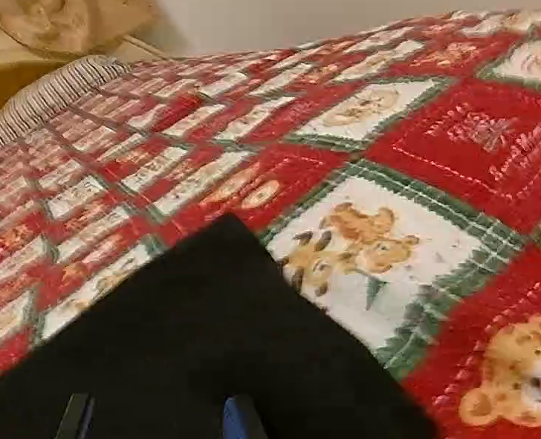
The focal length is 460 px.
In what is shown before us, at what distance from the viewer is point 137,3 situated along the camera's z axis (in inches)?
68.82

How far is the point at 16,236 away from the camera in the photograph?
538mm

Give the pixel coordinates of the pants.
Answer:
(212, 341)

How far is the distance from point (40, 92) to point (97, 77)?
21.6cm

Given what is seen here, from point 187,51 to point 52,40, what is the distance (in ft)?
1.97

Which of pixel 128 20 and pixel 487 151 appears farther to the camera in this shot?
pixel 128 20

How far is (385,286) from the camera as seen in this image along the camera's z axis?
154 mm

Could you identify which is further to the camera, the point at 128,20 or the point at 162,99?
the point at 128,20

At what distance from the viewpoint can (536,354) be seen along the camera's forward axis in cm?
10.8

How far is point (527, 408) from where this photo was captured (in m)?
0.10

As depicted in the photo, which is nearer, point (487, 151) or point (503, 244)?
point (503, 244)

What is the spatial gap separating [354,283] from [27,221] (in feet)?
1.82

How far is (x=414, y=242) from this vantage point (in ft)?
0.55

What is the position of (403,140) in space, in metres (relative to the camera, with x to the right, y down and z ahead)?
(0.074, -0.044, 0.241)

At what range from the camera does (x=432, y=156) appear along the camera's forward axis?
21.5 cm

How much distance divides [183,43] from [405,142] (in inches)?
74.90

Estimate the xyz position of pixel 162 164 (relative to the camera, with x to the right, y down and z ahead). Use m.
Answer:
(-0.125, -0.066, 0.528)

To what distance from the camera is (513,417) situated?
10.1 centimetres
